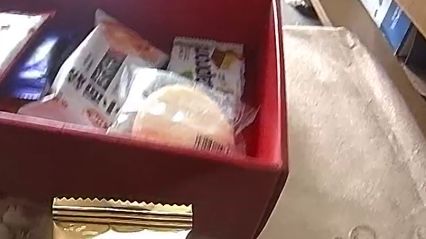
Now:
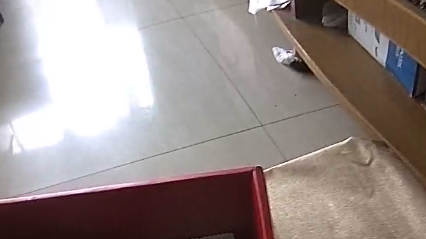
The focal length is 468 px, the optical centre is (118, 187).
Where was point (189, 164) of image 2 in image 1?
hidden
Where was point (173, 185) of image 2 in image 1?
out of view
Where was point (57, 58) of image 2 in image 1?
out of view
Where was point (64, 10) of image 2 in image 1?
out of view
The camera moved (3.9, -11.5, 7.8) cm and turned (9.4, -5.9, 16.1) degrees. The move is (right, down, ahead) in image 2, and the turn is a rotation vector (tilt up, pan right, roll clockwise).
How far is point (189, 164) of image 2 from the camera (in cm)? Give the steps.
In image 1: hidden, so can't triangulate
Depth by eye ≈ 80.0 cm
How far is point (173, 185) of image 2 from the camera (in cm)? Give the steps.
In image 1: out of view, so can't triangulate
Depth by eye ≈ 26.8 cm
